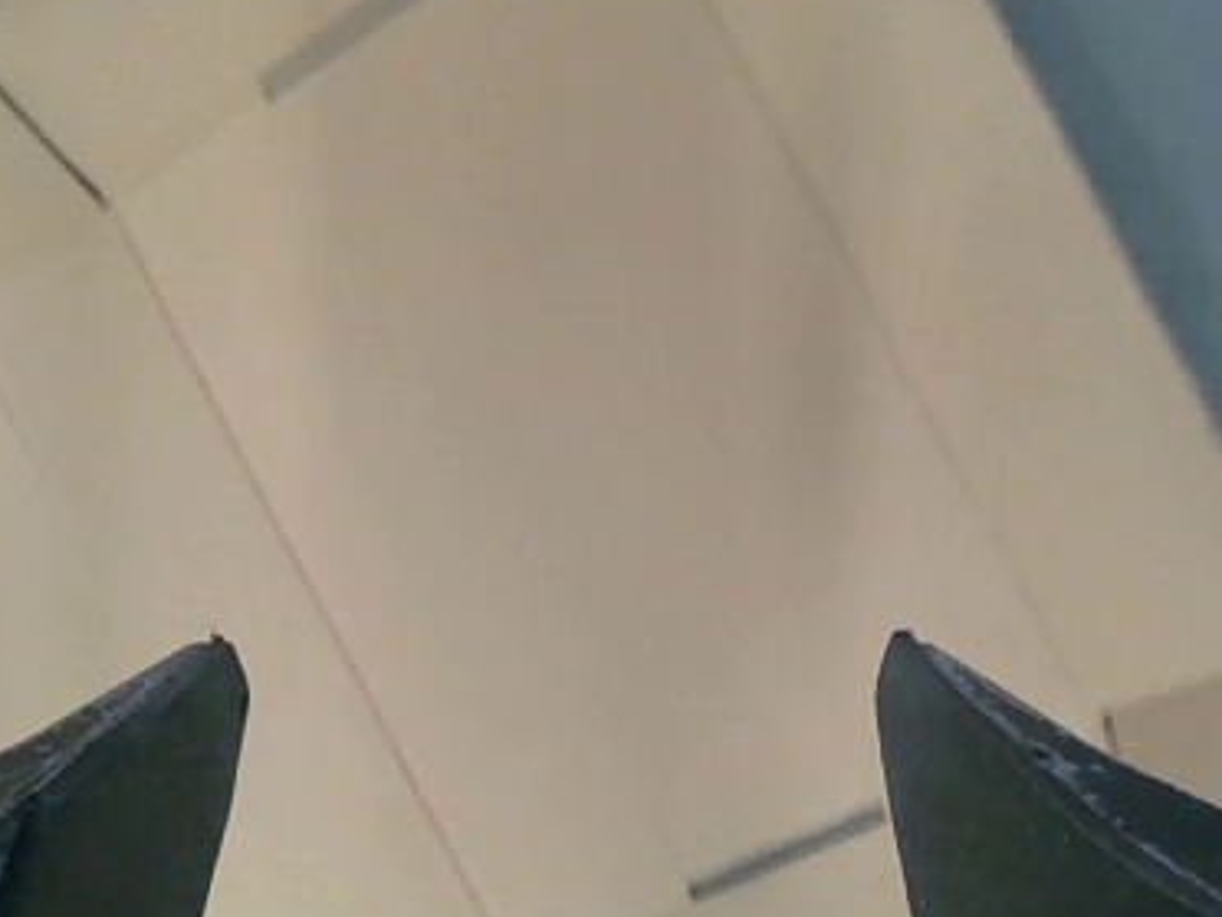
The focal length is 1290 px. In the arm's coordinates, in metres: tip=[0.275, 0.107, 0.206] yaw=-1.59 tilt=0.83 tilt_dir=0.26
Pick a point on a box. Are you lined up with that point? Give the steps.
Box: pixel (484, 185)
Going straight down, the gripper lands at: (783, 507)
Error right in the picture ≈ -0.083 m
Error up in the picture ≈ 0.085 m
Picture right, in the arm's axes = (cos(yaw), sin(yaw)) = (cos(-1.59), sin(-1.59)) = (-0.019, -1.000)
Picture up, in the arm's axes = (-sin(yaw), cos(yaw)) = (1.000, -0.019)
Move = error right × picture right + error up × picture up = -0.083 × (-0.019, -1.000) + 0.085 × (1.000, -0.019) = (0.087, 0.081) m
New position = tip + move = (0.275, 0.107) + (0.087, 0.081) = (0.362, 0.188) m
Length of the move = √(0.087² + 0.081²) = 0.119 m
Lined up (within 0.02 m)? 0.119 ≥ 0.02, so no
